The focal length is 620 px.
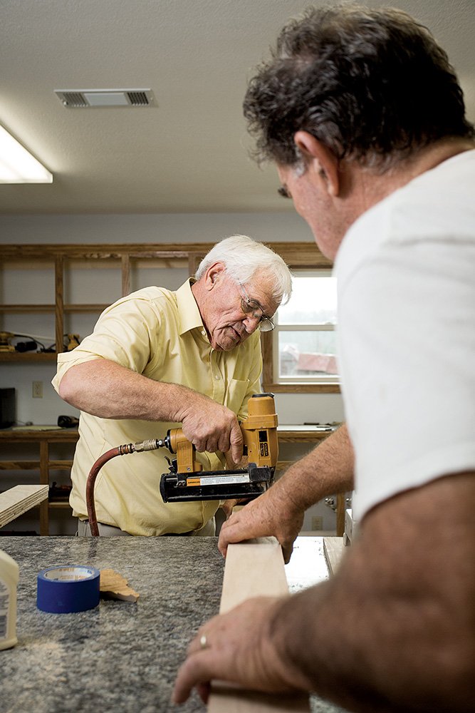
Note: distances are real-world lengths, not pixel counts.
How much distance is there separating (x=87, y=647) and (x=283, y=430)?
4410mm

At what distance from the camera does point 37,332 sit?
606 cm

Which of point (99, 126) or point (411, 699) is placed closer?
point (411, 699)

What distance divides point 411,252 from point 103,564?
1287 millimetres

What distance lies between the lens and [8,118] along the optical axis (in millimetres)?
3760

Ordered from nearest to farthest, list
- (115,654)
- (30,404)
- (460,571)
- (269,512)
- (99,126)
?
(460,571) < (115,654) < (269,512) < (99,126) < (30,404)

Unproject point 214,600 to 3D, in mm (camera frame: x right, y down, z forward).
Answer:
(-48, 509, 1302)

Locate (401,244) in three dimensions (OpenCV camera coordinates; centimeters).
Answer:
(14, -10, 54)

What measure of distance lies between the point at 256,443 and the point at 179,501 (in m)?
0.28

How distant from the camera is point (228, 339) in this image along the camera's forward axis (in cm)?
229

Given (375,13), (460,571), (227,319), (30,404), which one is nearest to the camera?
(460,571)

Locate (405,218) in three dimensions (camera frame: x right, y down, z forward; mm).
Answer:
(150, -123, 555)

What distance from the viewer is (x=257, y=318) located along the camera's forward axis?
225 cm

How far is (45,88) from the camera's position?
132 inches

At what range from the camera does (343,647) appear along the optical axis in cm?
52

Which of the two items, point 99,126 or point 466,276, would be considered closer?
point 466,276

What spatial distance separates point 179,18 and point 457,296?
2670mm

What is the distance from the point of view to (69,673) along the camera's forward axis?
97 centimetres

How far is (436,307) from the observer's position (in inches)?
19.8

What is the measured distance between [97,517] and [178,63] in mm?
2235

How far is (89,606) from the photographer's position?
4.05 ft

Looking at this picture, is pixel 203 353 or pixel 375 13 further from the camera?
pixel 203 353

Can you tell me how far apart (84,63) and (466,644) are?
10.6ft
